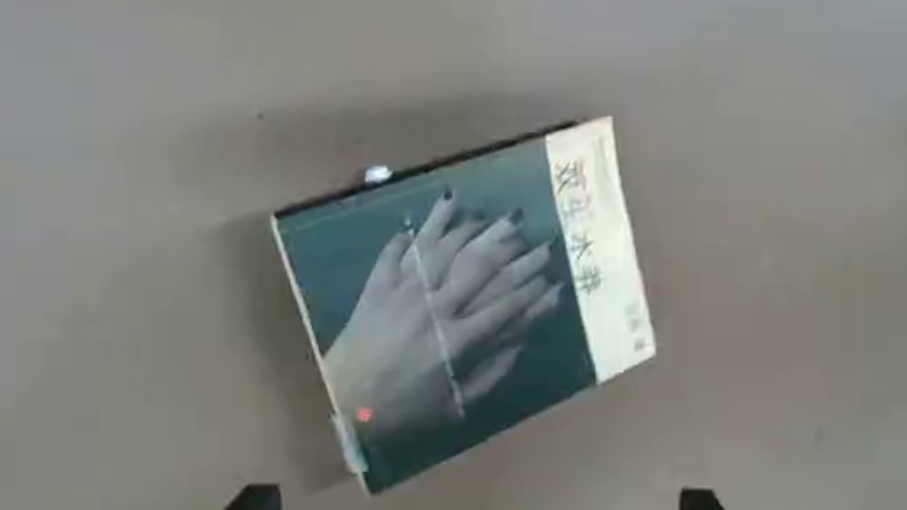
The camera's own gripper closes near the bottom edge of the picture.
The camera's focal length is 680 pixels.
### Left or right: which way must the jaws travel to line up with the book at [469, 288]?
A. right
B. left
B.

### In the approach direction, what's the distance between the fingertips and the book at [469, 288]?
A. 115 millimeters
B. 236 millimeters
B.

